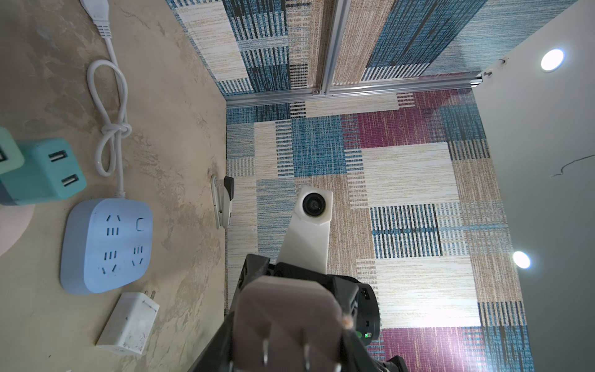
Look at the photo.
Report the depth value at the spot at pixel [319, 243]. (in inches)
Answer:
I'd estimate 7.9 inches.
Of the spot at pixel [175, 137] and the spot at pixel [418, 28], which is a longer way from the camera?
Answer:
It's the spot at pixel [418, 28].
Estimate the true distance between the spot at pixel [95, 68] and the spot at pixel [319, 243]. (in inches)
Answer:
Straight line: 13.1 inches.
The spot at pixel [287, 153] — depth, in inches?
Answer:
Its depth is about 31.0 inches.
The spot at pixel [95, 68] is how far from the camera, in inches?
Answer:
That's 10.2 inches.
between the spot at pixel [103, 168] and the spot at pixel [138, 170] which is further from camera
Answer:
The spot at pixel [138, 170] is further.
